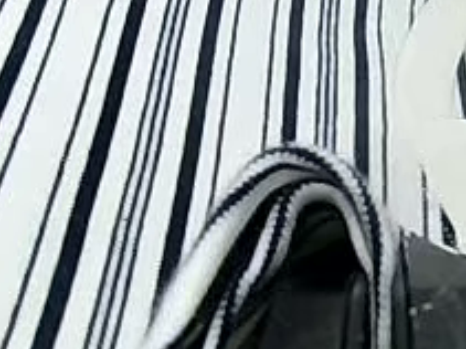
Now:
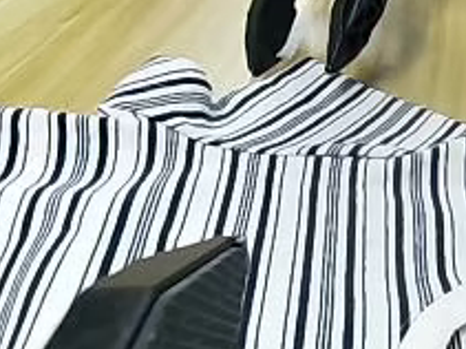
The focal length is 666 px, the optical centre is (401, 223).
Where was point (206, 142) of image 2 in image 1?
out of view
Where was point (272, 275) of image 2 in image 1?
out of view
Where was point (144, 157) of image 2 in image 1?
out of view
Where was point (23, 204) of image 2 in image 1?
out of view
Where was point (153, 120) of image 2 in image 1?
out of view
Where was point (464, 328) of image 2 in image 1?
out of view
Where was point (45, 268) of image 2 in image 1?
out of view
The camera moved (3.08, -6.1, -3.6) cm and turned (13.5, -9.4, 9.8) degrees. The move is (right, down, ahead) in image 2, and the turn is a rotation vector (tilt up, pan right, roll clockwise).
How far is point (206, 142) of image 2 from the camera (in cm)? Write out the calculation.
In image 1: out of view, so can't triangulate
Depth by eye ≈ 29.6 cm
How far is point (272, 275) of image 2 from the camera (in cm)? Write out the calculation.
In image 1: out of view, so can't triangulate
Depth by eye ≈ 24.4 cm
